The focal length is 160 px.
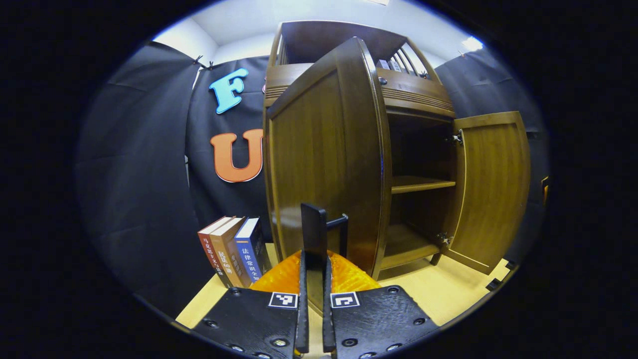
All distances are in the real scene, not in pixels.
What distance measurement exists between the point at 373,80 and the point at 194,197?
954 mm

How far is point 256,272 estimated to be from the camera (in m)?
0.341

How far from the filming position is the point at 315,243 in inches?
4.26

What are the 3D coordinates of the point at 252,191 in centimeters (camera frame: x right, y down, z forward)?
(-32.1, 5.8, 74.6)

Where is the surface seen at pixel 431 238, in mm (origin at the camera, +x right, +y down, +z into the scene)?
(442, 251, 464)

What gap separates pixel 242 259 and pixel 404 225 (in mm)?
700

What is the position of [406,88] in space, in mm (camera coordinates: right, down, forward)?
(246, -289, 314)

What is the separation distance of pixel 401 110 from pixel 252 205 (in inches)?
30.29

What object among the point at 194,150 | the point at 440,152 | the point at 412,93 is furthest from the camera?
the point at 194,150

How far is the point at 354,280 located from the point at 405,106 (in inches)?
16.64

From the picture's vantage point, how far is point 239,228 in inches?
15.90

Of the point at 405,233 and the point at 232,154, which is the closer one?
the point at 405,233

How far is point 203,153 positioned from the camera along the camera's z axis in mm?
684

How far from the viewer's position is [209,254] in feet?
1.025

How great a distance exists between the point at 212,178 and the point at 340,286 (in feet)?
2.798

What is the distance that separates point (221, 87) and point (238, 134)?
15.96 inches

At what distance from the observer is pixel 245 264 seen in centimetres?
32.8

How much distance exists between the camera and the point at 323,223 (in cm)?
10.2

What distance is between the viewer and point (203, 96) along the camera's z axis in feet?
2.103

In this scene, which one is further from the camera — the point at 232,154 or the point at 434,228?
the point at 232,154

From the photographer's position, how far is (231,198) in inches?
28.93

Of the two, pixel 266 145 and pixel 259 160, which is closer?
pixel 266 145

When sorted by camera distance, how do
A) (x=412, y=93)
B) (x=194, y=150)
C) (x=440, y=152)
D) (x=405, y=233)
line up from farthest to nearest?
(x=194, y=150), (x=405, y=233), (x=440, y=152), (x=412, y=93)
